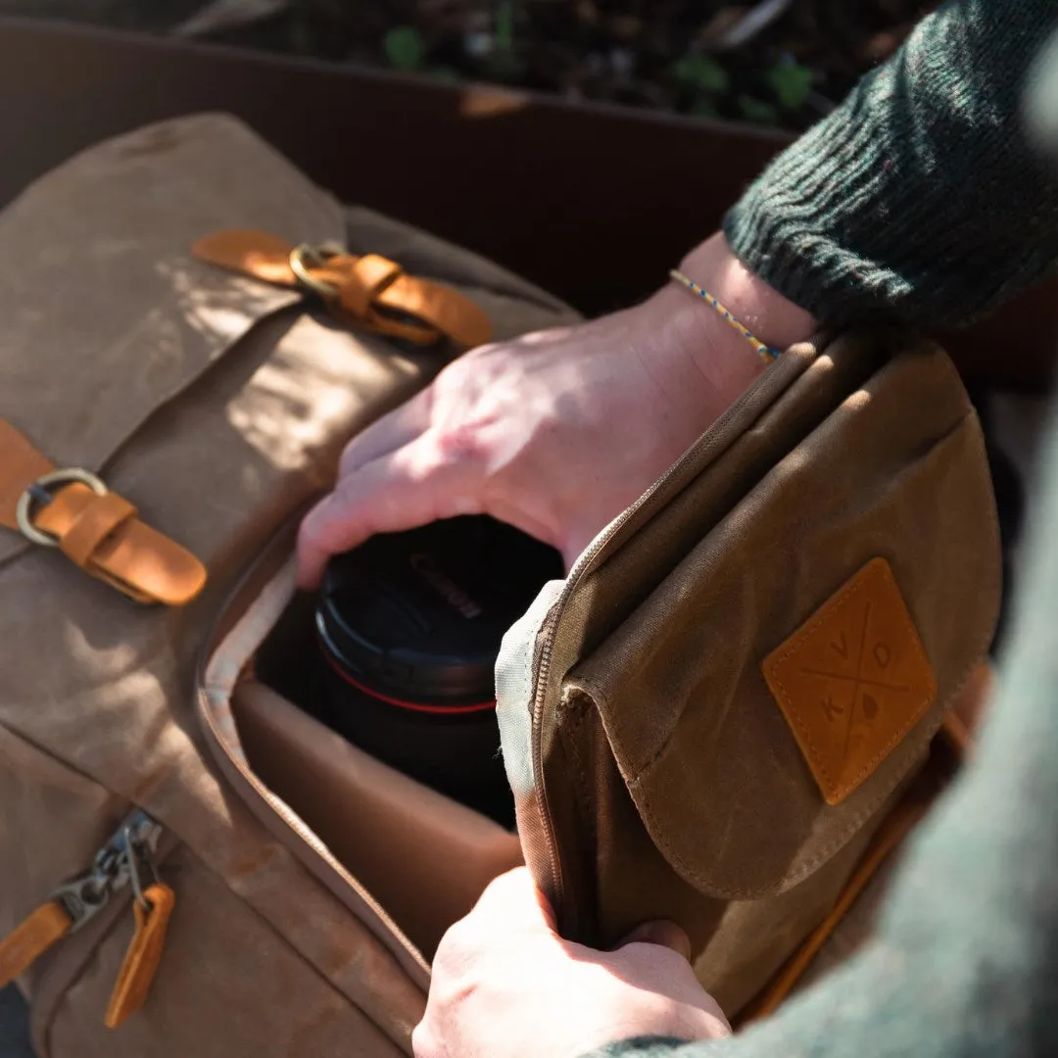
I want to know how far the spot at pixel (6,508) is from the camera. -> Roughly 24.4 in.
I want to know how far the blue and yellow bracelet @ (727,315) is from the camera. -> Roughly 23.9 in.
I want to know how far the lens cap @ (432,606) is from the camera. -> Roughly 24.9 in.
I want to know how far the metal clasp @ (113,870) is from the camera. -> Roughly 23.3 in.
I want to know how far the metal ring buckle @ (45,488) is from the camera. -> Roughly 24.6 in.
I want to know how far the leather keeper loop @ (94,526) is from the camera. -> Roughly 23.9 in.
